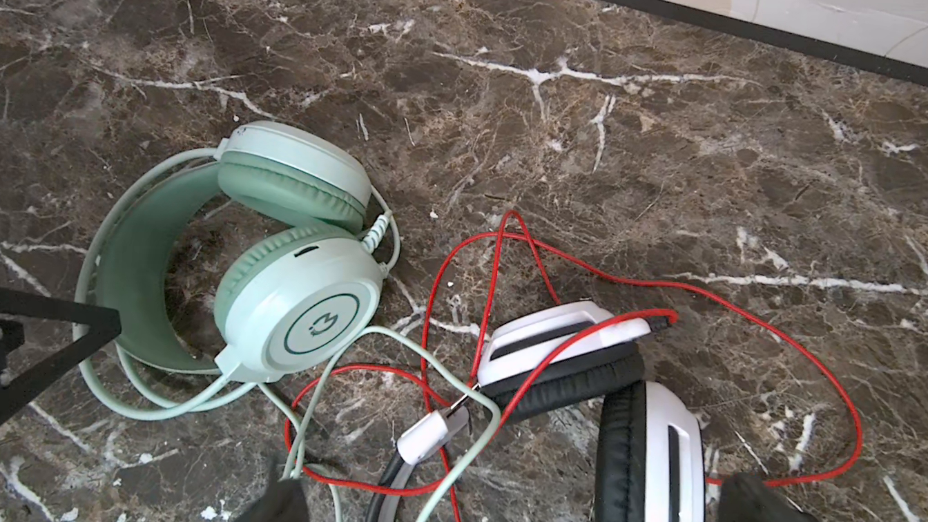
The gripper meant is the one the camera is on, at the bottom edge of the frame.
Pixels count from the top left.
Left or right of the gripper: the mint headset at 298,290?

Left.

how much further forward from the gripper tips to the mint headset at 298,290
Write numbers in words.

Fifteen centimetres.

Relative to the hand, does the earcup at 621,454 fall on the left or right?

Right.

